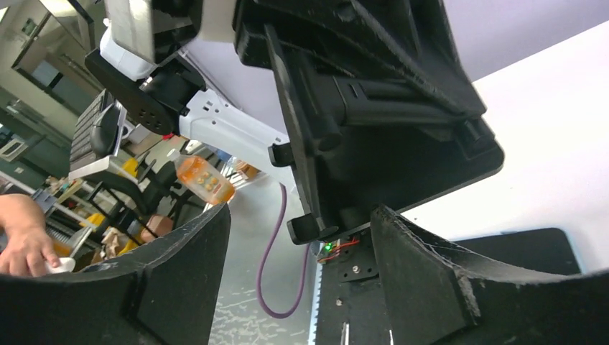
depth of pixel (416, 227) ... 10.7cm
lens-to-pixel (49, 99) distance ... 481.0cm
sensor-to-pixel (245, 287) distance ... 59.7cm
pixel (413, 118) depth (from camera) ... 14.2cm
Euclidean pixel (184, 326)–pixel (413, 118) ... 12.3cm
